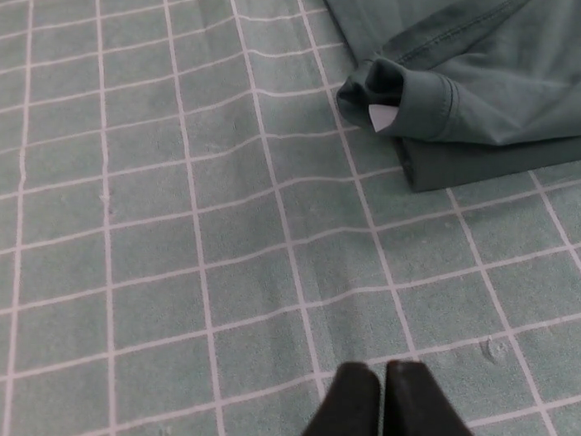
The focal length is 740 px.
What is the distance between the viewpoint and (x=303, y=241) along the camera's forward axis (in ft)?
1.289

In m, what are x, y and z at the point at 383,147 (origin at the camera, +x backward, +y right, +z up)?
(-0.431, 0.054, 0.041)

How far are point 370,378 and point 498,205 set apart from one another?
11.99 inches

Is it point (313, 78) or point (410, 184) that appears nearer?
point (410, 184)

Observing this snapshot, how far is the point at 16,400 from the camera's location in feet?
1.179

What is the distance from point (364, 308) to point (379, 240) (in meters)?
0.043

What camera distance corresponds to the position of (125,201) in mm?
429

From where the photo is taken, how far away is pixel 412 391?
0.101 metres

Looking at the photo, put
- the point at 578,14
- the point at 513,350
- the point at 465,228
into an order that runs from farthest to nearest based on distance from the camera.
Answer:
the point at 578,14 > the point at 465,228 > the point at 513,350

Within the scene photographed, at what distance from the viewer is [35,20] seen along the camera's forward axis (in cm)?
54.9

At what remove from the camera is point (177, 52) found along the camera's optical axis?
50.8 cm

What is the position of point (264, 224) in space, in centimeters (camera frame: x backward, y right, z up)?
(-40.5, -1.4, -0.4)

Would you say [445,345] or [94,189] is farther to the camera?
[94,189]

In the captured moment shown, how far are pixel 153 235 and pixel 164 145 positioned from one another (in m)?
0.068

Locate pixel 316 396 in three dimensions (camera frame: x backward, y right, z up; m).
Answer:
(-0.337, 0.012, -0.081)

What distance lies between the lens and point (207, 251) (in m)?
0.400

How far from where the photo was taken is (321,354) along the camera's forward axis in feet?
1.150

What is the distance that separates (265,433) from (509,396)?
0.110 m

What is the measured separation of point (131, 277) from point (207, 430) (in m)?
0.098

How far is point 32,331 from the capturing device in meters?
0.382

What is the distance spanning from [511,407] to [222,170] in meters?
0.209

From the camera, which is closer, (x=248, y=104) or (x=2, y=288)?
(x=2, y=288)

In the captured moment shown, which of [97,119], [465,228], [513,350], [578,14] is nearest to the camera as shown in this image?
[513,350]
